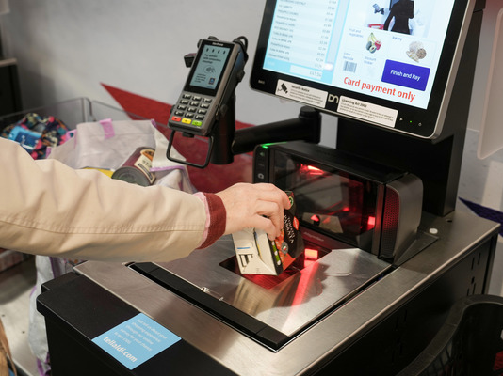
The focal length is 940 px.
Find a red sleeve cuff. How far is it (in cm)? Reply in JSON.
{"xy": [215, 219], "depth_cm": 162.2}
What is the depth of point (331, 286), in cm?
179.0
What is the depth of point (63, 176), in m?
1.509
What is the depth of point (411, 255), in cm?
188.6
